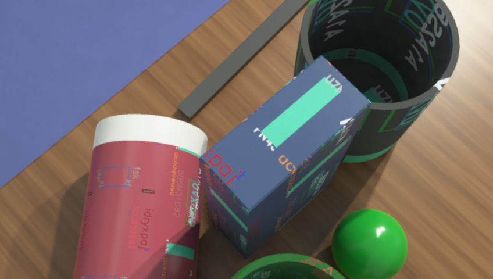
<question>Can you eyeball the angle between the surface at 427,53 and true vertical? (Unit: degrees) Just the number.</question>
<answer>1</answer>
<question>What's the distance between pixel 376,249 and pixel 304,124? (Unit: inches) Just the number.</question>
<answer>4.3</answer>
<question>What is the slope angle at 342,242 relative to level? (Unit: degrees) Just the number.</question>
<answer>56</answer>
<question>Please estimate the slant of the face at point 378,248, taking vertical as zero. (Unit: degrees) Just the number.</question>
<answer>79</answer>
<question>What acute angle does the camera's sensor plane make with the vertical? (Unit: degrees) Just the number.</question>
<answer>71</answer>
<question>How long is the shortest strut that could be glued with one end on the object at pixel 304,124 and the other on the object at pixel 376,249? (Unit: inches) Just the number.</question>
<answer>0.9</answer>
